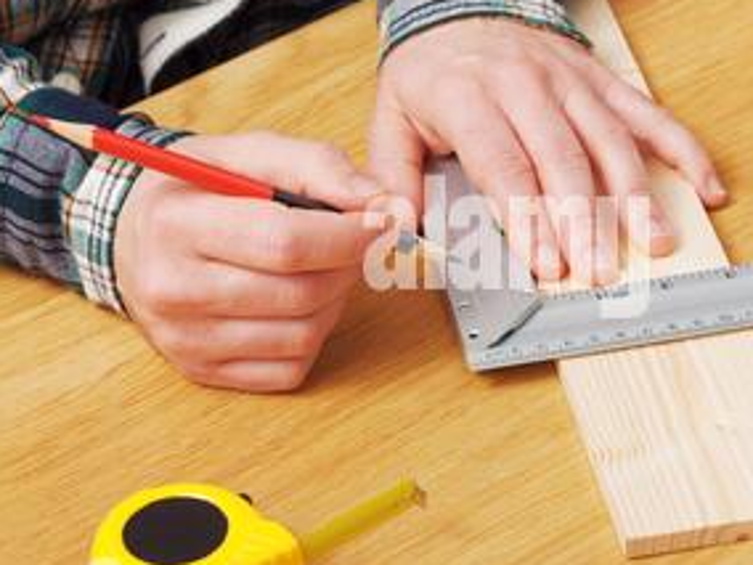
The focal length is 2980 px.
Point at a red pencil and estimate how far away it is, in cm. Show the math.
Pixel: (194, 168)
Edges: (30, 120), (438, 248)
Apparent span = √((438 − 30)² + (248 − 120)²) = 428 px
Actual span ≈ 17.7 cm
Distance = focal length × actual span / apparent span = 2980 × 17.7 / 428 = 123.2 cm
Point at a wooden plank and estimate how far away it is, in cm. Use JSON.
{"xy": [690, 393], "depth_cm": 121.7}
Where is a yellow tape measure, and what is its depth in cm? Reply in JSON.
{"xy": [210, 558], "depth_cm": 112.7}
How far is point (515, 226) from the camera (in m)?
1.30
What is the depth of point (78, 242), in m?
1.29
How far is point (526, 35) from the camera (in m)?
1.39
